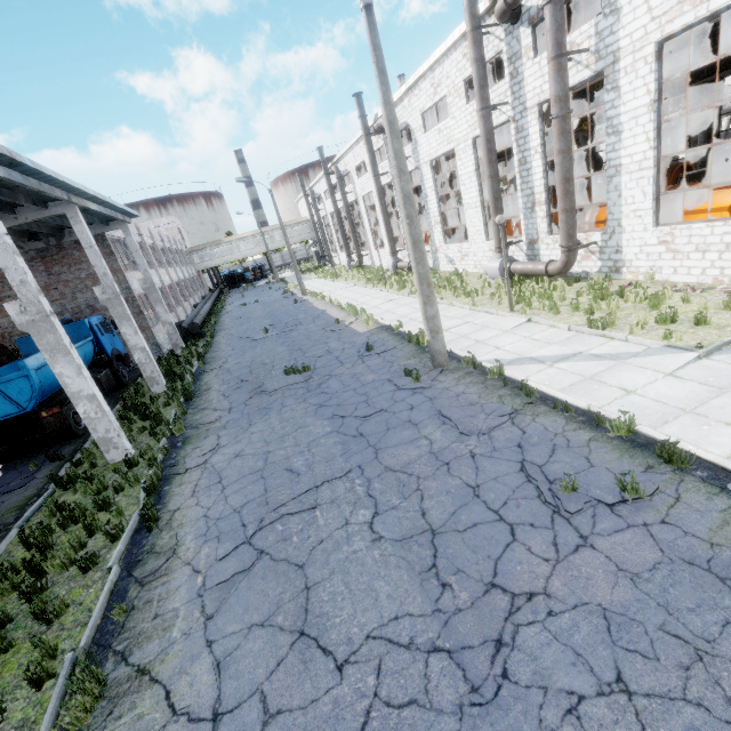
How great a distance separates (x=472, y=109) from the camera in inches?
704

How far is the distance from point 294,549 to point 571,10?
26535mm

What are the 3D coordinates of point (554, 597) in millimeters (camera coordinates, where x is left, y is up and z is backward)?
(-2135, -2626, -4129)

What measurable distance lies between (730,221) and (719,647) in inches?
472

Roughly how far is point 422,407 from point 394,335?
6364 millimetres

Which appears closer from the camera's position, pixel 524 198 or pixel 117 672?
pixel 117 672

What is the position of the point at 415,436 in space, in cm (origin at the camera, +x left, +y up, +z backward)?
(-106, -152, -779)

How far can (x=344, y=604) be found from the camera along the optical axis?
471 cm

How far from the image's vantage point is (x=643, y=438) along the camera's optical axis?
6.03 metres

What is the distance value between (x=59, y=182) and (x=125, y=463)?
9091 mm

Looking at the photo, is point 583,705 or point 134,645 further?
point 134,645

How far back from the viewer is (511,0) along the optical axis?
12.7 metres

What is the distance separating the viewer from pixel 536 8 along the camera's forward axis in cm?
1326

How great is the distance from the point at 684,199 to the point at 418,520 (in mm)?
15983

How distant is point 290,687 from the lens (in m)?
4.00

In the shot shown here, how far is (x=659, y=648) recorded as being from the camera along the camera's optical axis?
348 centimetres

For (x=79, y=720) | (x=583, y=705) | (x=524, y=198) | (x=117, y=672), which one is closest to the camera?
(x=583, y=705)

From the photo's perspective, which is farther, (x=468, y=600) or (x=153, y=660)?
(x=153, y=660)

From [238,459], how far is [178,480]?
56.8 inches

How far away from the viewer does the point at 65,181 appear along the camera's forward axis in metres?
11.7

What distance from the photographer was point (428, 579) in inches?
186

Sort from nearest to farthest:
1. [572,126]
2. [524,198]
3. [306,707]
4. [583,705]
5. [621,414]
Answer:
[583,705], [306,707], [621,414], [524,198], [572,126]

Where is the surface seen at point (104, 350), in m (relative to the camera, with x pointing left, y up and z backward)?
(12.59, 0.74, -17.62)
